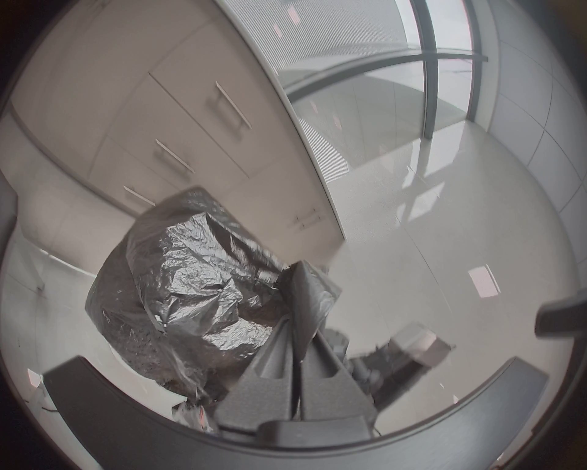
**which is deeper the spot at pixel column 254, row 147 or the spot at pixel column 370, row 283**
The spot at pixel column 370, row 283 is deeper.

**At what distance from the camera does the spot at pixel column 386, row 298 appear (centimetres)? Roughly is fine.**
That's 82 centimetres.

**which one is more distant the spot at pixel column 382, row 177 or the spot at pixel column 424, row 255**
The spot at pixel column 382, row 177 is the farther one.

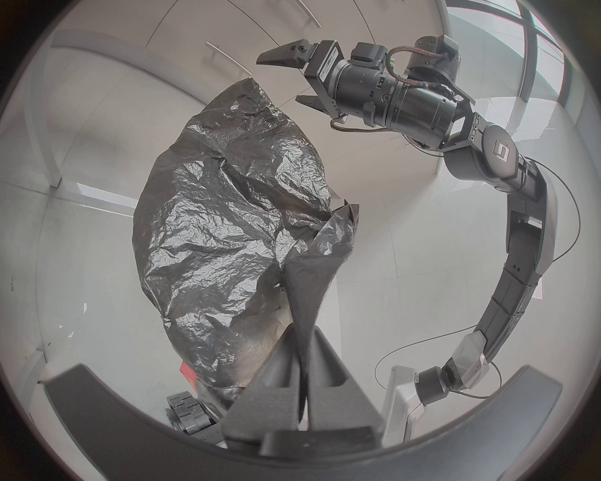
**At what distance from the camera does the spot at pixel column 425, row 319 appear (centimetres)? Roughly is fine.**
That's 71 centimetres.

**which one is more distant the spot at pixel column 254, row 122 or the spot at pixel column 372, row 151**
The spot at pixel column 372, row 151 is the farther one.

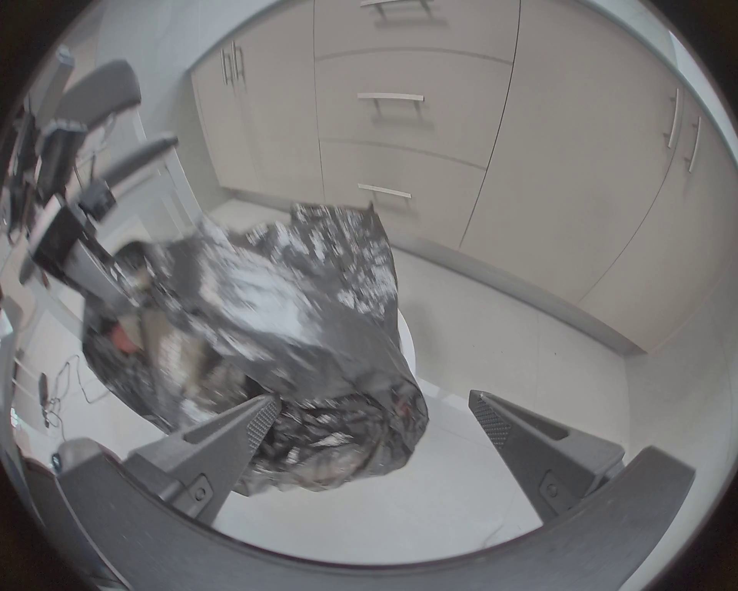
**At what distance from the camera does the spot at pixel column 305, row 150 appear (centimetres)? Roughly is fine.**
That's 52 centimetres.

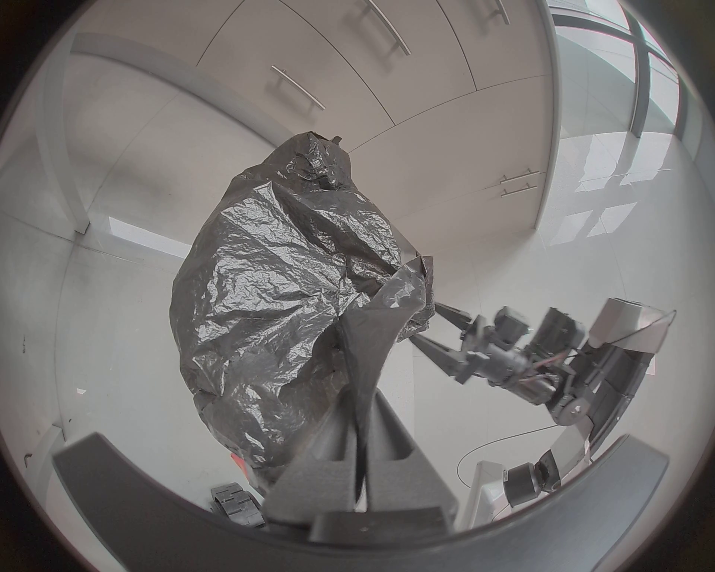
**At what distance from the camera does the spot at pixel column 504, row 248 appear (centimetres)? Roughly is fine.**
That's 85 centimetres.

